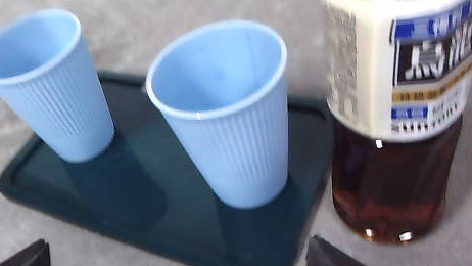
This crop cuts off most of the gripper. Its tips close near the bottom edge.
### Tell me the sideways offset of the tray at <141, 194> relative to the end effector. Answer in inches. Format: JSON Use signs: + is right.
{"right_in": -1.1}

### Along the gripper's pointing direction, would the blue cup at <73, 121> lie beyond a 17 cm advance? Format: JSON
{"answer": true}

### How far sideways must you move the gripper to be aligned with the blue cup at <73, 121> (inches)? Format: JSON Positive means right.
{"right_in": -3.2}

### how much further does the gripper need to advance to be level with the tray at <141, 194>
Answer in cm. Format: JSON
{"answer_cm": 21.1}

